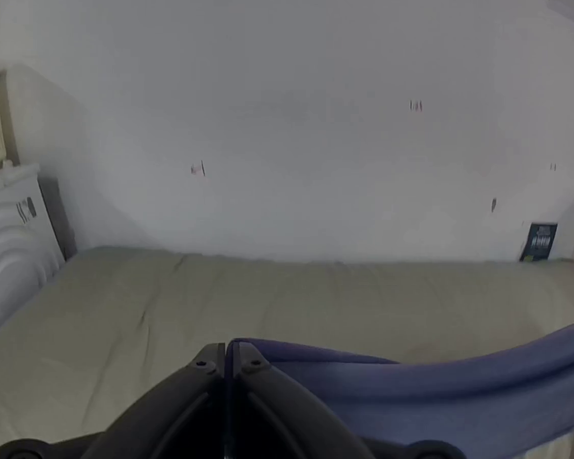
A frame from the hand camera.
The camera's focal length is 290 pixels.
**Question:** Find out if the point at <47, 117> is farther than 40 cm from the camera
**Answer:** yep

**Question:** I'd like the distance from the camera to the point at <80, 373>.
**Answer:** about 43.5 cm

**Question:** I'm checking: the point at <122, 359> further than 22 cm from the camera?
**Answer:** yep

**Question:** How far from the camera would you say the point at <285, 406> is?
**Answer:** about 6.9 cm

